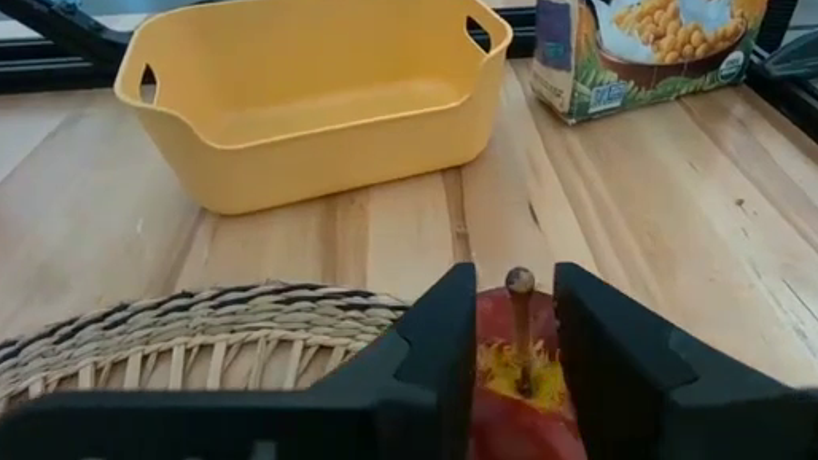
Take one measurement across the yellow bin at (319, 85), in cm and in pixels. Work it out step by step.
Actual size ≈ 18.1 cm
Edge pixels: (140, 120), (501, 69)
Apparent size = √((501 − 140)² + (120 − 69)²) = 365 px
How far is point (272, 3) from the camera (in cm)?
33.4
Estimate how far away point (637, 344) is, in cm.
6.8
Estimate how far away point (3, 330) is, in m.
0.23
